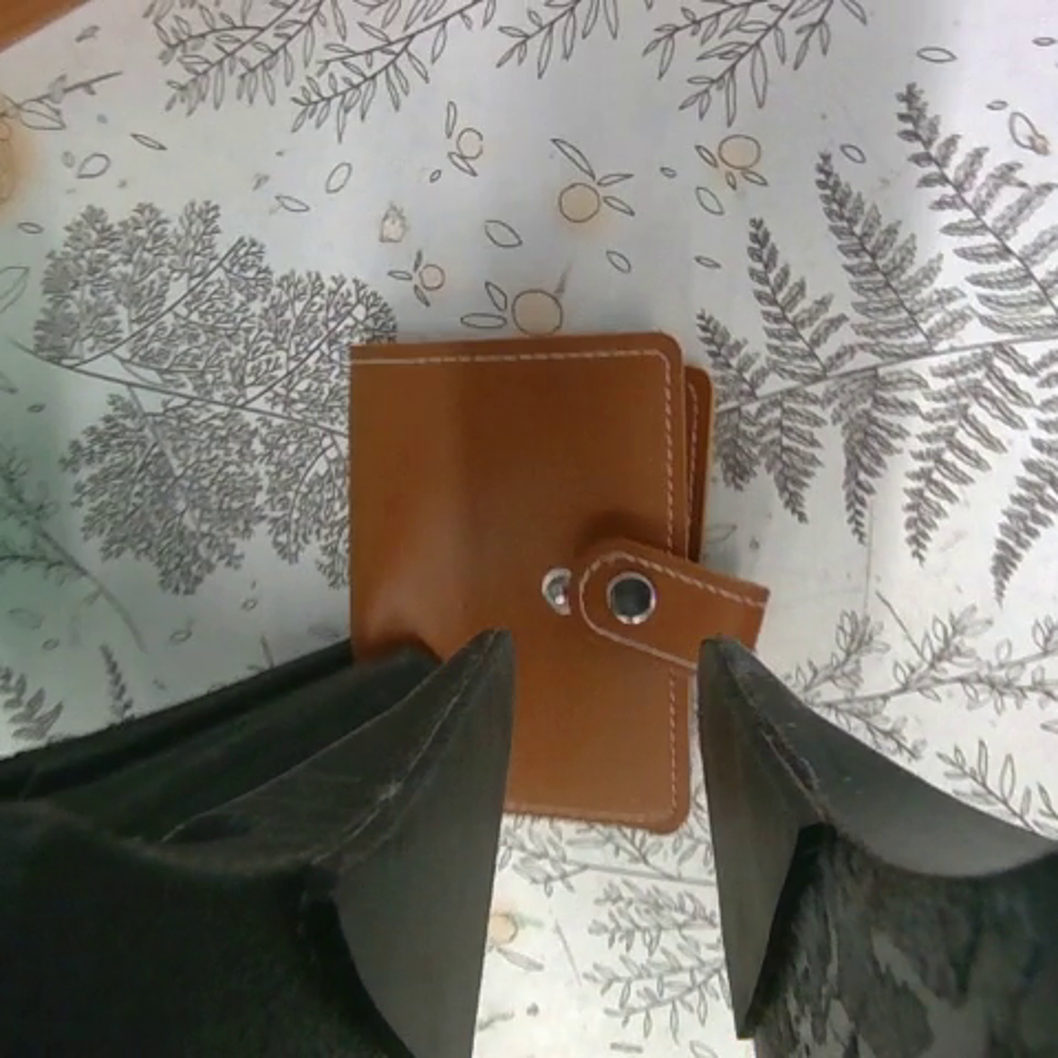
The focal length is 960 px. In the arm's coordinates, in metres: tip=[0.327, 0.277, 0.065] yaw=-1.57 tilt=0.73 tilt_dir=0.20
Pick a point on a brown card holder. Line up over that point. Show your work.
Brown card holder: at (532, 439)
Where the gripper would land: (641, 602)
Error right in the image ≈ -0.022 m
Error up in the image ≈ 0.031 m
Image right, in the arm's axes = (cos(yaw), sin(yaw)) = (cos(-1.57), sin(-1.57)) = (0.001, -1.000)
Image up, in the arm's axes = (-sin(yaw), cos(yaw)) = (1.000, 0.001)
Move = error right · image right + error up · image up = -0.022 · (0.001, -1.000) + 0.031 · (1.000, 0.001) = (0.031, 0.022) m
Goal = tip + move = (0.327, 0.277) + (0.031, 0.022) = (0.358, 0.299) m
Distance to move = √(0.031² + 0.022²) = 0.038 m
Already lined up (within 0.02 m)? 0.038 ≥ 0.02, so no
